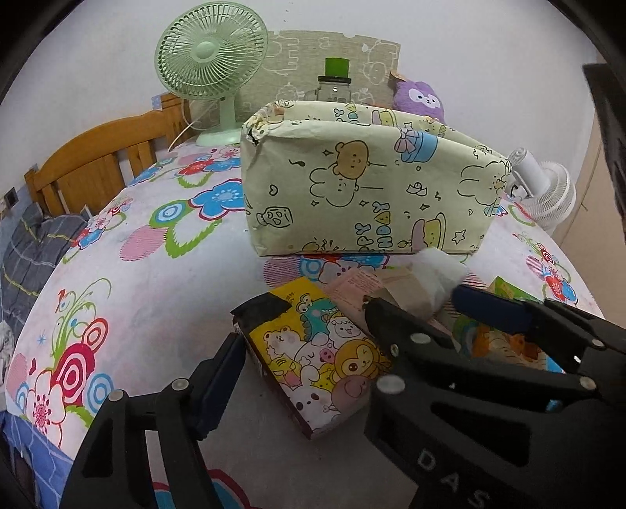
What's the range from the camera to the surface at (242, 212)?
around 22.4 centimetres
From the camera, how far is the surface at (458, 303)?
around 13.1 centimetres
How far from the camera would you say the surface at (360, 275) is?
around 14.2 centimetres
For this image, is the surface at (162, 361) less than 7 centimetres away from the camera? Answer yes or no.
no
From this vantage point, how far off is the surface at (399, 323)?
around 8.9 centimetres
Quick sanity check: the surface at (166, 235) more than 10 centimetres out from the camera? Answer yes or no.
yes
